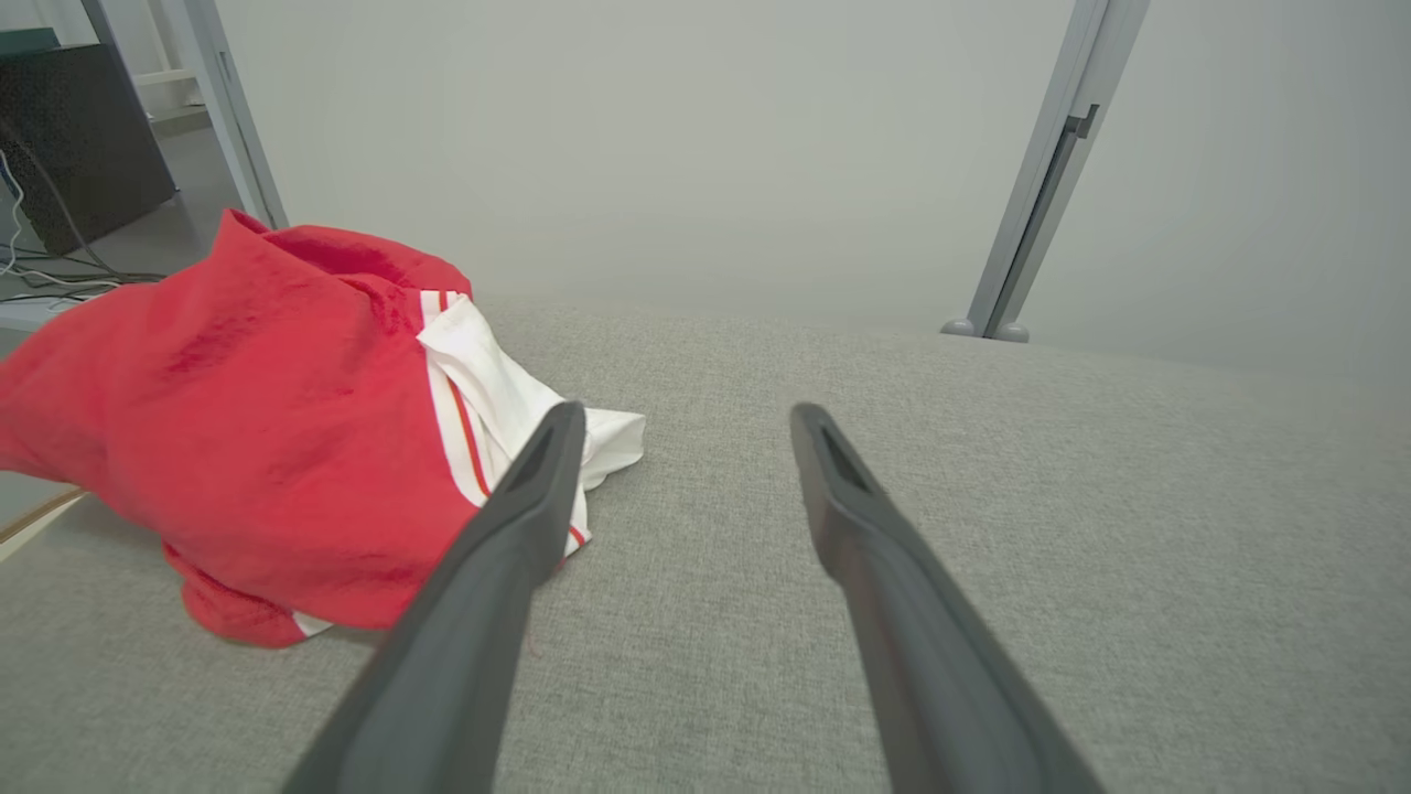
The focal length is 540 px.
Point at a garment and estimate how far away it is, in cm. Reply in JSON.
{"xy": [281, 398], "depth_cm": 20.7}
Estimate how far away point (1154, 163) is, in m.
0.56
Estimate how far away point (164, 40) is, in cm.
224.8
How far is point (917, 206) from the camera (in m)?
0.62
